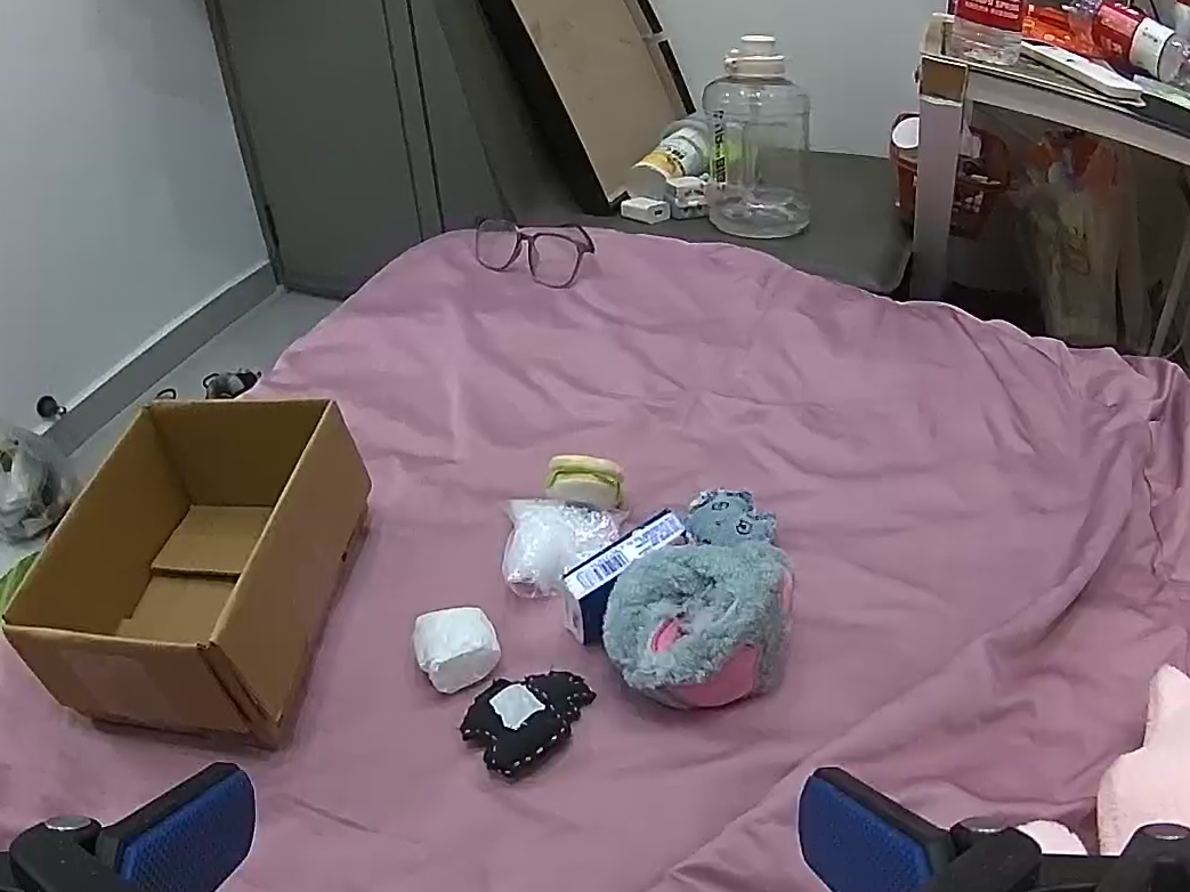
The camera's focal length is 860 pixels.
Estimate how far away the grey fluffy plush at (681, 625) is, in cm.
42.8
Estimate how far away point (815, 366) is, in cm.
63.7
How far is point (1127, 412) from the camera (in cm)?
53.3
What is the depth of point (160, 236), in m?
1.57
